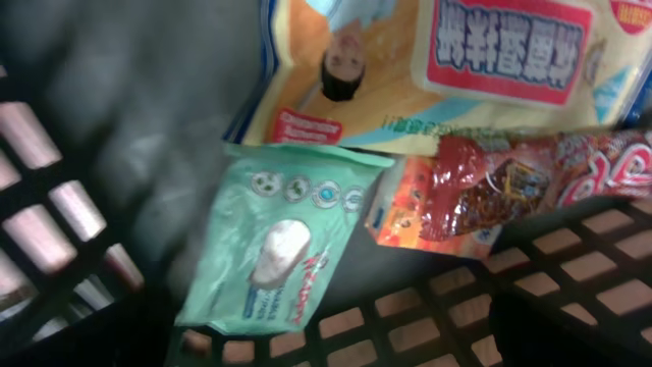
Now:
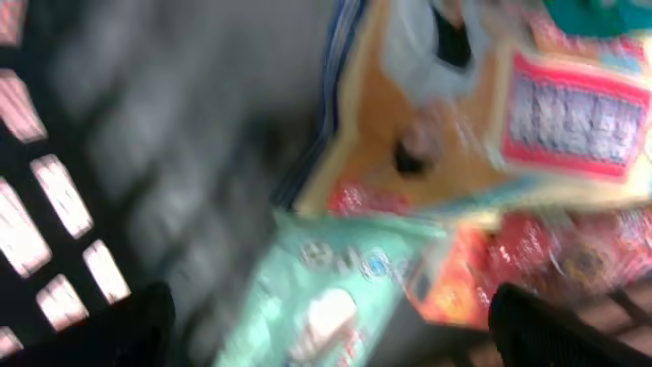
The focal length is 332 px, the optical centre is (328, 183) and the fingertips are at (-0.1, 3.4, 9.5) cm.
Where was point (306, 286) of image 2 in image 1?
[259, 213]
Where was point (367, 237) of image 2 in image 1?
[315, 166]
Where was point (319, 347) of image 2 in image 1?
[280, 271]
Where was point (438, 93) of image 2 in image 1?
[357, 14]
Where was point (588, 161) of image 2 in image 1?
[522, 83]
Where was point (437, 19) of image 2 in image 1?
out of view
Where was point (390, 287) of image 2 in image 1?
[342, 215]
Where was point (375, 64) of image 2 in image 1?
out of view
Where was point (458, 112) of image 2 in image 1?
[377, 33]
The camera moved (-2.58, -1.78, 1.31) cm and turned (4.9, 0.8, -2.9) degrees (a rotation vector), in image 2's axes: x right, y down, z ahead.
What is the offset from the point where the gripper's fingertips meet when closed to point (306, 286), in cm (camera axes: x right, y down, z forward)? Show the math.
In image 1: (259, 213)
Lens distortion: small
With the camera's turn undone = (259, 213) rotated by (-4.9, -0.8, 2.9) degrees = (251, 238)
Parallax in x = 251 − 306 = -55 px
Pixels from centre = 251 − 328 = -77 px
Depth = (focal length × move right − pixels from centre × move ahead) / parallax = (332 × (-2.58) − (-77) × 1.31) / (-55) = (-856.56 − (-100.87)) / (-55) = -755.69 / (-55) = 13.7 cm
Right of the camera = (x − centre x) × depth / focal length = (306 − 328) × 13.7 / 332 = -0.9 cm
Down from the camera = (y − centre y) × depth / focal length = (286 − 183) × 13.7 / 332 = 4.3 cm
Offset = (right, down, depth) − fingertips = (-0.9, 4.3, 13.7) − (-0.1, 3.4, 9.5) = (-0.8, 0.9, 4.2) cm
Between the fingers? no
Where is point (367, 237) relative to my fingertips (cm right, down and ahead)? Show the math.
In image 1: (315, 166)
Lens distortion: small
With the camera's turn undone = (315, 166) rotated by (-4.9, -0.8, 2.9) degrees = (311, 194)
Parallax in x = 311 − 367 = -56 px
Pixels from centre = 311 − 328 = -17 px
Depth = (focal length × move right − pixels from centre × move ahead) / parallax = (332 × (-2.58) − (-17) × 1.31) / (-56) = (-856.56 − (-22.27)) / (-56) = -834.29 / (-56) = 14.9 cm
Right of the camera = (x − centre x) × depth / focal length = (367 − 328) × 14.9 / 332 = 1.8 cm
Down from the camera = (y − centre y) × depth / focal length = (237 − 183) × 14.9 / 332 = 2.4 cm
Offset = (right, down, depth) − fingertips = (1.8, 2.4, 14.9) − (-0.1, 3.4, 9.5) = (1.9, -1.0, 5.4) cm
Between the fingers? no
